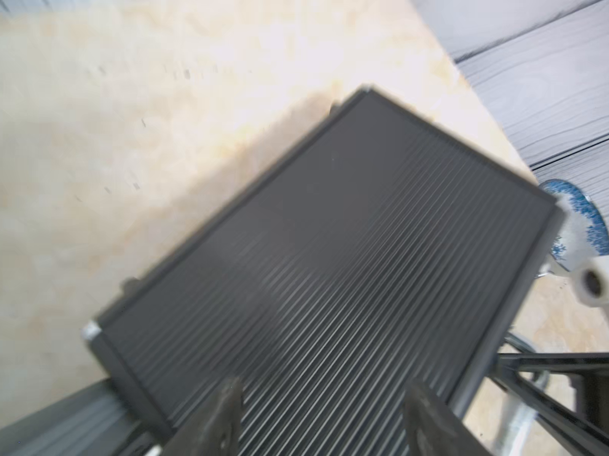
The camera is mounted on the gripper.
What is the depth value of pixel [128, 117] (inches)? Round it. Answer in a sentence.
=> The depth of pixel [128, 117] is 10 inches.
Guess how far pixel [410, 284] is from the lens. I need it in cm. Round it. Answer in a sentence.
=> The distance from the camera to pixel [410, 284] is 17 centimetres.
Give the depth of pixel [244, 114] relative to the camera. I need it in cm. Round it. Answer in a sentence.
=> In camera coordinates, pixel [244, 114] has a depth of 29 centimetres.
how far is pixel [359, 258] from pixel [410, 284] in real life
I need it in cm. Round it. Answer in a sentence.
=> distance from pixel [410, 284] to pixel [359, 258] is roughly 4 centimetres
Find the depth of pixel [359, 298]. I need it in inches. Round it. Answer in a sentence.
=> The estimated depth of pixel [359, 298] from the camera is 6 inches.
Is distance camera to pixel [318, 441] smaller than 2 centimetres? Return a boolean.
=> False
